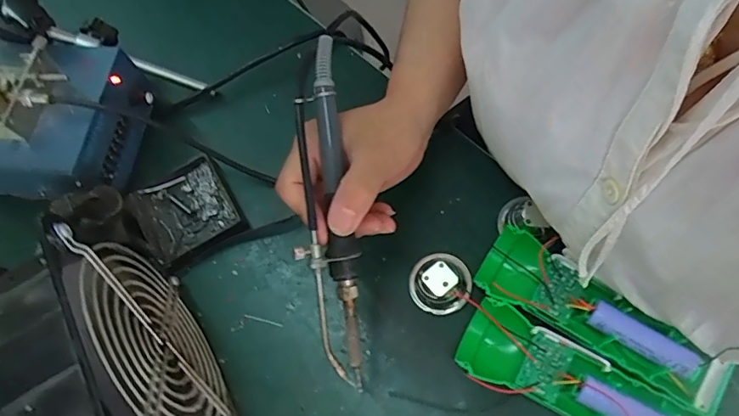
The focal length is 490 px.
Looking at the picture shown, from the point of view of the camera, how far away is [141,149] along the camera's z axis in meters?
0.413

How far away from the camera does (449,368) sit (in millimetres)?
341

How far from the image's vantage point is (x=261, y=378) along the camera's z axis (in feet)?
1.157

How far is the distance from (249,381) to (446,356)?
0.464ft

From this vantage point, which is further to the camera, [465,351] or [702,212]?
[465,351]

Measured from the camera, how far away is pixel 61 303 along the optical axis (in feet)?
0.748

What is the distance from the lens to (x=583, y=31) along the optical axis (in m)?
0.240

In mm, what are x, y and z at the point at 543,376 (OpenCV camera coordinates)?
(109, 106, 309)

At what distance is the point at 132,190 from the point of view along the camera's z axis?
1.289ft

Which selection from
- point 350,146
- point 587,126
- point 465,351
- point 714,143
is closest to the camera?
point 714,143

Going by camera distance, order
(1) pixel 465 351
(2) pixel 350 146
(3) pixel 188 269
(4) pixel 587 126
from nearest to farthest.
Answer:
(4) pixel 587 126
(2) pixel 350 146
(1) pixel 465 351
(3) pixel 188 269

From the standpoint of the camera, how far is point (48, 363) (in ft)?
0.722

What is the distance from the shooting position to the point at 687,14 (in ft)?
0.646

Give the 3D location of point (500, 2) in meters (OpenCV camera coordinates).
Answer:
(0.075, -0.117, 0.281)

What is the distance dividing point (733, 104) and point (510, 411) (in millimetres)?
225

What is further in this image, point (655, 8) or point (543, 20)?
point (543, 20)

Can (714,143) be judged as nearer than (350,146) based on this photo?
Yes

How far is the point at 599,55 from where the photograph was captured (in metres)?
0.235

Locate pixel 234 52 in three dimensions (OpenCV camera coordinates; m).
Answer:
(-0.207, -0.239, 0.758)

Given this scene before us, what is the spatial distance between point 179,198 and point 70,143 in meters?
0.085

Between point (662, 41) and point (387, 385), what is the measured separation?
262mm

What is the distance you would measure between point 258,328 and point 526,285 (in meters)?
0.197

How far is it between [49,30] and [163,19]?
28.7 centimetres
